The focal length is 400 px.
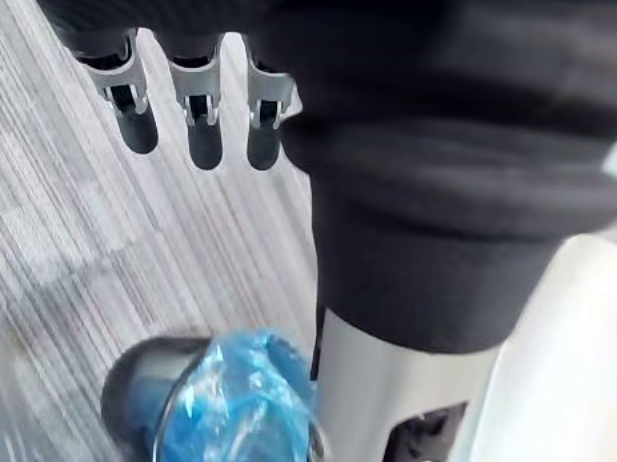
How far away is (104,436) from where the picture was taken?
20.53 inches

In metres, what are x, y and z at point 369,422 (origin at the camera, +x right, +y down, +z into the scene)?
(0.011, 0.035, 0.076)

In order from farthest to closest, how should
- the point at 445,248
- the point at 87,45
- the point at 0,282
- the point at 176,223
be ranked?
the point at 176,223 → the point at 0,282 → the point at 87,45 → the point at 445,248

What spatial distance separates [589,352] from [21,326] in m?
0.77

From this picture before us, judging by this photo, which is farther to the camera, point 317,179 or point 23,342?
point 23,342

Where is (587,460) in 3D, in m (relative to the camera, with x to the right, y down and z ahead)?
(0.356, 0.293, 0.552)

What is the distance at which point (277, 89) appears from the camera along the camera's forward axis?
0.459ft

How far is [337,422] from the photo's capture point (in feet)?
0.26

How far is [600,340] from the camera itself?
0.63m

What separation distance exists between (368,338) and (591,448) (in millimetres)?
661

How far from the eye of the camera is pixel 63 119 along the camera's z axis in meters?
0.53

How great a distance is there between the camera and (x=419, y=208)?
5.9cm

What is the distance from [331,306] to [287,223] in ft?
2.19

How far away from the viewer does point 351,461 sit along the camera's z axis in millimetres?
81

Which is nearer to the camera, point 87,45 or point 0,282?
point 87,45

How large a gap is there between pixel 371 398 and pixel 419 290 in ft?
0.08

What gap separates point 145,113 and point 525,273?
144 millimetres

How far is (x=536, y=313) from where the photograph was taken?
68.8 cm

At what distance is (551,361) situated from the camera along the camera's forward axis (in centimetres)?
61.8

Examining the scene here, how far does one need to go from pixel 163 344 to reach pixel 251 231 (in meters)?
0.23

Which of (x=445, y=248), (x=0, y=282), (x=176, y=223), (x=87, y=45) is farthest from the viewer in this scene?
(x=176, y=223)

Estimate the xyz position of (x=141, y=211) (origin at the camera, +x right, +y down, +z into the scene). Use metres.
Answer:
(-0.246, -0.030, 0.579)

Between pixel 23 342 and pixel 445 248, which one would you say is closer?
pixel 445 248
